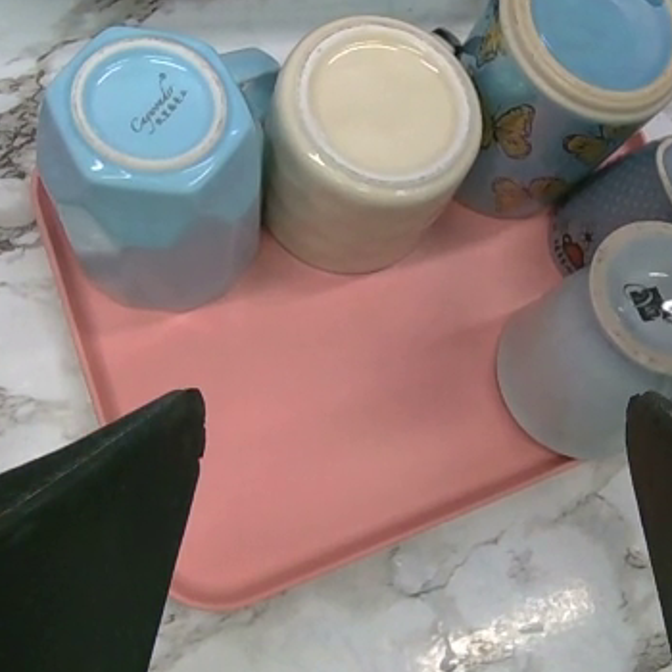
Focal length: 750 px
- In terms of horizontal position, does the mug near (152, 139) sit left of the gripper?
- Yes.
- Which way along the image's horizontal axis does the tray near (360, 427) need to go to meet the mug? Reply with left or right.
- Left.
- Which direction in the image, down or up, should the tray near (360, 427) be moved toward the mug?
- Up.
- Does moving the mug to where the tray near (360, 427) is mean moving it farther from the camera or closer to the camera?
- Farther.
